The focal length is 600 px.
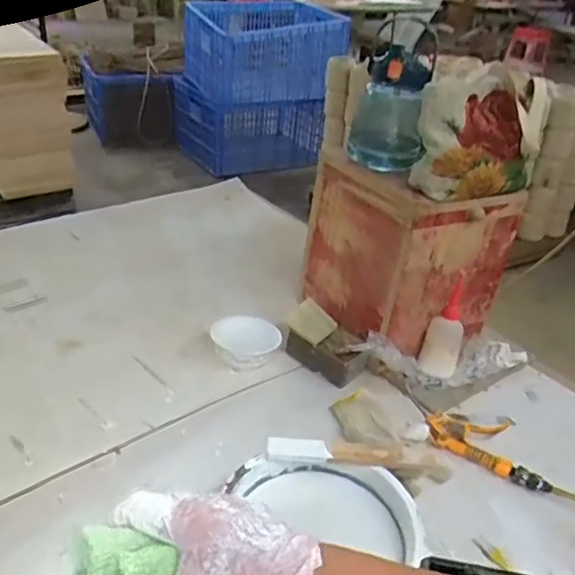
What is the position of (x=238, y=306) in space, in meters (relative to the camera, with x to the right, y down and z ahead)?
(-0.091, 0.035, 1.126)

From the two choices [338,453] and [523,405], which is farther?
[523,405]

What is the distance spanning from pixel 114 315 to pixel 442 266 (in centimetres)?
57.1

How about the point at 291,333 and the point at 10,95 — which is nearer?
the point at 291,333

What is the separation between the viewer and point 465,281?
0.989 meters

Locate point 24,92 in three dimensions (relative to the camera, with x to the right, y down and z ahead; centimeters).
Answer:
(-111.2, -82.6, 253.9)

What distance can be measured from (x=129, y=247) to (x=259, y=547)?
1047mm

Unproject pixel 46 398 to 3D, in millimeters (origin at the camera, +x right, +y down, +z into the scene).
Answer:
(-347, 160, 865)

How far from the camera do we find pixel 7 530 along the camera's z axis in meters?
0.700

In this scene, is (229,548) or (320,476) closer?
(229,548)

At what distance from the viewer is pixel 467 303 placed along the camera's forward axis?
1036 millimetres

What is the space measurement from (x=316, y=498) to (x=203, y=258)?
0.640 m

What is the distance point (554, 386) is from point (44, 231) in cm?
107.1

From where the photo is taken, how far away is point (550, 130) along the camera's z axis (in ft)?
8.596

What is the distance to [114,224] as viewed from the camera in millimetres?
1368

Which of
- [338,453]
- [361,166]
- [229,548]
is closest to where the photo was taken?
[229,548]

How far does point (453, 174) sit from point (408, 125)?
0.466ft

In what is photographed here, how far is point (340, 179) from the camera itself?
981 millimetres

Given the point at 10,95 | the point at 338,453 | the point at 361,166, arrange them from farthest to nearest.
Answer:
the point at 10,95
the point at 361,166
the point at 338,453

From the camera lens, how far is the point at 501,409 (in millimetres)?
969

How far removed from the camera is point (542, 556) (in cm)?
73.8

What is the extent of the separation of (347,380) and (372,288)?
0.155 m

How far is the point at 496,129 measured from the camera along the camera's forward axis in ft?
2.832
